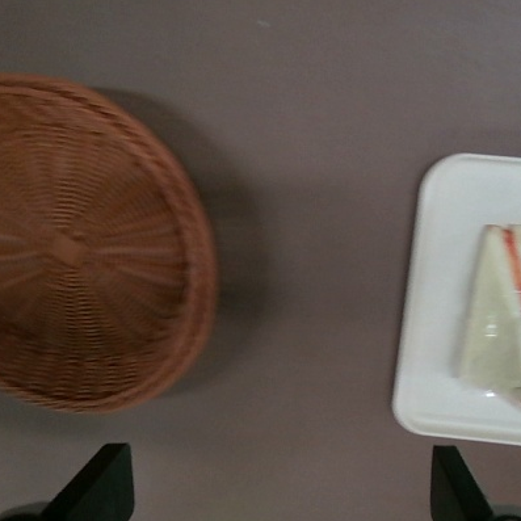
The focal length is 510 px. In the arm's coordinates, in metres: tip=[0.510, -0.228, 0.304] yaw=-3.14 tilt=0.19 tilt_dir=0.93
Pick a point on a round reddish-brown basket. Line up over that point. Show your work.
Round reddish-brown basket: at (59, 250)
Where the gripper would land: (346, 242)
Offset right in the image ~ -0.260 m
Offset up in the image ~ -0.008 m
Image right, in the arm's axes = (cos(yaw), sin(yaw)) = (cos(-3.14), sin(-3.14)) = (-1.000, -0.002)
Image up, in the arm's axes = (-sin(yaw), cos(yaw)) = (0.002, -1.000)
Move = offset right * image right + offset up * image up = -0.260 * (-1.000, -0.002) + (-0.008) * (0.002, -1.000) = (0.260, 0.009) m
Goal = tip + move = (0.510, -0.228) + (0.260, 0.009) = (0.770, -0.219) m
Length of the move = sqrt(0.260**2 + 0.009**2) = 0.260 m
Lined up before moving (within 0.02 m)? 0.260 >= 0.02, so no
